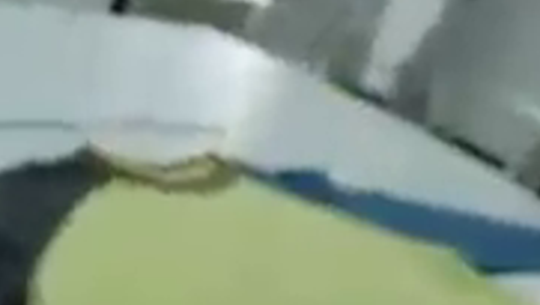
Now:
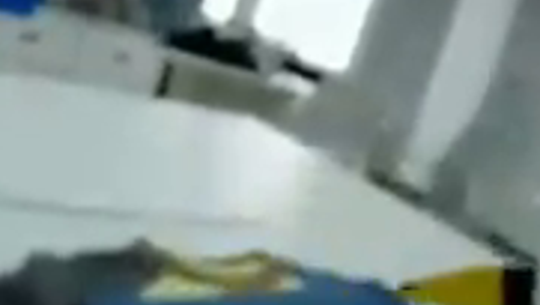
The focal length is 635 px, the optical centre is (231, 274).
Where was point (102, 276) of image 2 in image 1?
[43, 187]
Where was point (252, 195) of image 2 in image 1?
[205, 102]
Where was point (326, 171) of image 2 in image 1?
[285, 78]
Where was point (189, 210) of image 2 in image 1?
[137, 118]
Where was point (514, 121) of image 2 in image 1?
[478, 26]
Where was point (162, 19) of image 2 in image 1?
out of view
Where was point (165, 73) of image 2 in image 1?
out of view
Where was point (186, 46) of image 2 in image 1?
out of view
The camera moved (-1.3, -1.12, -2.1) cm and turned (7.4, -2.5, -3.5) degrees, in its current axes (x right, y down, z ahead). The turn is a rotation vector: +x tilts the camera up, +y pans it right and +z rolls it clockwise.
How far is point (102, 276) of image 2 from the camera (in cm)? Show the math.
In image 1: (43, 187)
Lens distortion: too large to triangulate
Depth by eye: about 42.0 cm
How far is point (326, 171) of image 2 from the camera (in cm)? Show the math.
In image 1: (285, 78)
Lens distortion: too large to triangulate
Depth by eye: about 108.8 cm
